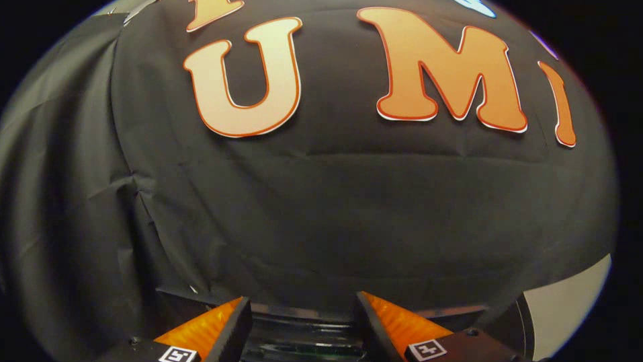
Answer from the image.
[request] Let me check the distance from the black cloth wall at (334, 216) to pixel (273, 68). Measure in cm.
[reply] 37.5 centimetres or so.
[request] Let me check the distance from pixel (343, 285) to pixel (230, 67). Measure in cm.
[reply] 68.6 centimetres or so.
[request] Let me check the distance from pixel (272, 249) to pixel (278, 160). Measure in cm.
[reply] 27.5 centimetres or so.
[request] Let me check the distance from pixel (304, 221) to pixel (457, 233). Measure in cm.
[reply] 36.5 centimetres or so.
[request] What's the depth of the black cloth wall at (334, 216) in this frame, in cm?
[reply] Maybe 46.1 centimetres.
[request] Could you estimate how far pixel (273, 68) is from the camera, in cm?
[reply] Maybe 36.1 centimetres.
